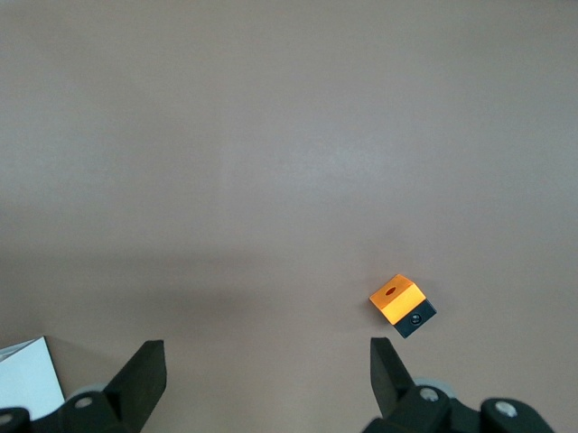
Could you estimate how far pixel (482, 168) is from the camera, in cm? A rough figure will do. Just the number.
64
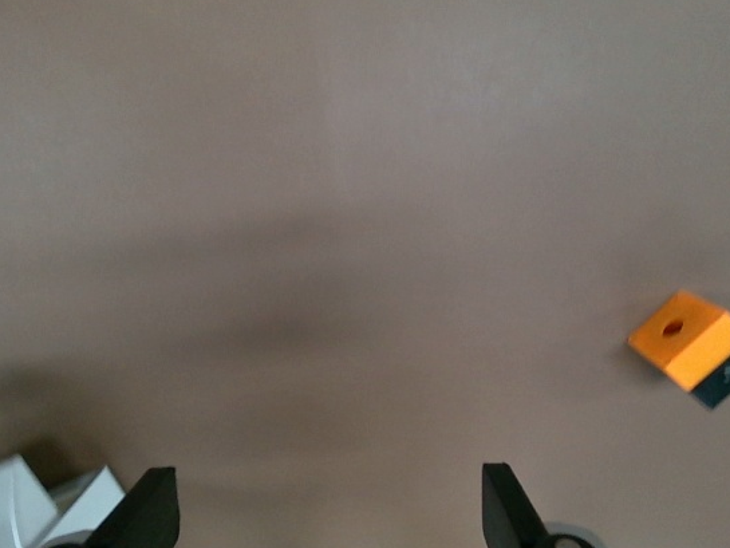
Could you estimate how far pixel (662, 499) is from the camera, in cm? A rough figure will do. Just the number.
57
